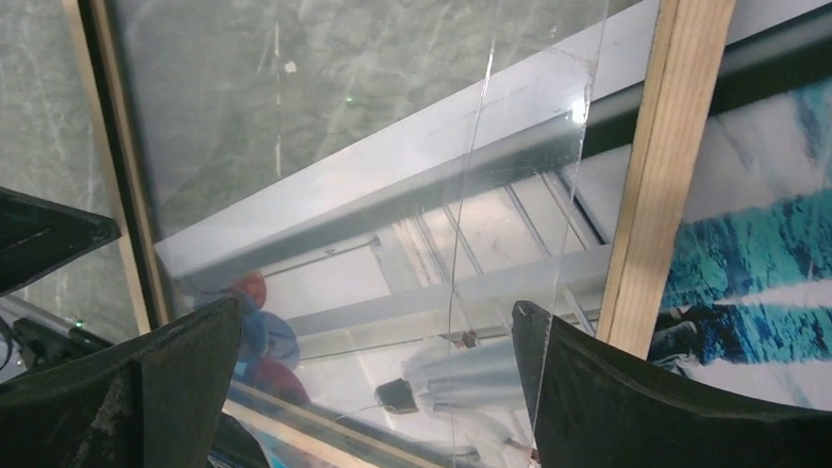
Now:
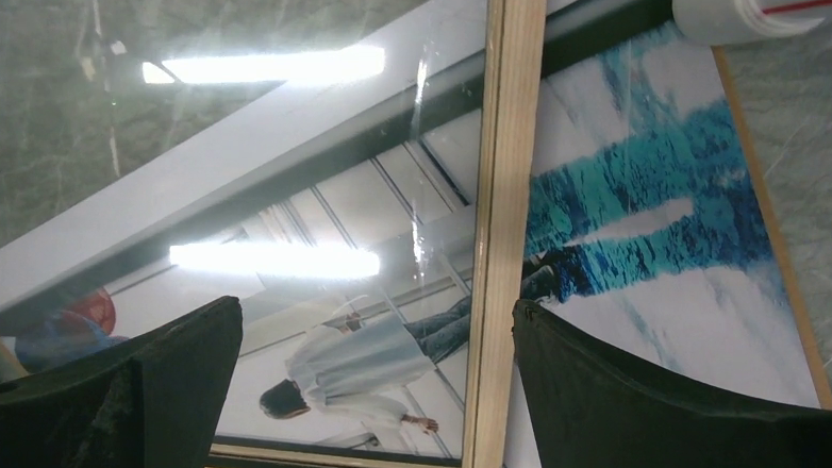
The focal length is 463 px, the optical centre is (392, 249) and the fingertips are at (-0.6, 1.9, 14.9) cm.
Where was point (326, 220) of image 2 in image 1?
[454, 240]
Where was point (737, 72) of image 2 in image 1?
out of view
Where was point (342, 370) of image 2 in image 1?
[452, 382]
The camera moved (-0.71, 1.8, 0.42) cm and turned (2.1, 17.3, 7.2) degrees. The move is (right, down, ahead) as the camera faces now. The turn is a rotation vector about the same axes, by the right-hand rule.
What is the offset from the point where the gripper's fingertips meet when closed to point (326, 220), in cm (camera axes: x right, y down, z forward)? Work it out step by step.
In image 1: (454, 240)
Lens distortion: small
With the camera's turn undone = (454, 240) rotated by (-2.1, -17.3, -7.2) degrees = (313, 258)
Shift in y = 258 - 220 = 38 px
Pixels from centre = 258 - 249 = 9 px
Depth = (focal length * move down - pixels from centre * move ahead) / shift = (463 * 1.8 - 9 * 0.42) / 38 = (833.4 - 3.78) / 38 = 829.62 / 38 = 21.8 cm
Right of the camera = (x - centre x) * depth / focal length = (326 - 392) * 21.8 / 463 = -3.1 cm
Down from the camera = (y - centre y) * depth / focal length = (220 - 249) * 21.8 / 463 = -1.4 cm
Offset = (right, down, depth) - fingertips = (-3.1, -1.4, 21.8) - (-0.6, 1.9, 14.9) = (-2.5, -3.3, 6.9) cm
Between the fingers? no
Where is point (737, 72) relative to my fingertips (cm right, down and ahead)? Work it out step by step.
In image 1: out of view, so can't triangulate
Depth ~ 18.5 cm
Right of the camera ~ 14.0 cm
Down from the camera ~ -7.2 cm
Offset = (right, down, depth) - fingertips = (14.0, -7.2, 18.5) - (-0.6, 1.9, 14.9) = (14.6, -9.1, 3.6) cm
Between the fingers? no
